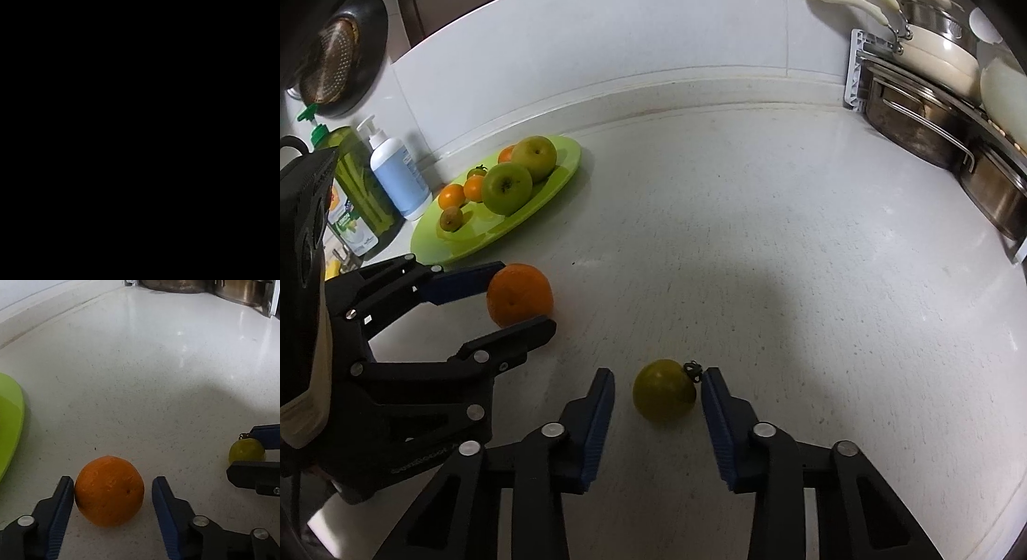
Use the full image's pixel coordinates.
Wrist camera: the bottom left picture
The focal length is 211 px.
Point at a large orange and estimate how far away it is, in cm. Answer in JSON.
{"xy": [109, 490], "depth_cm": 10.4}
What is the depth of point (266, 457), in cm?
14.0
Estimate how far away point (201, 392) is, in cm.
19.6
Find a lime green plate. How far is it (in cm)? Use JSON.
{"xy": [2, 456], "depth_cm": 14.8}
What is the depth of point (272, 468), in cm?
8.7
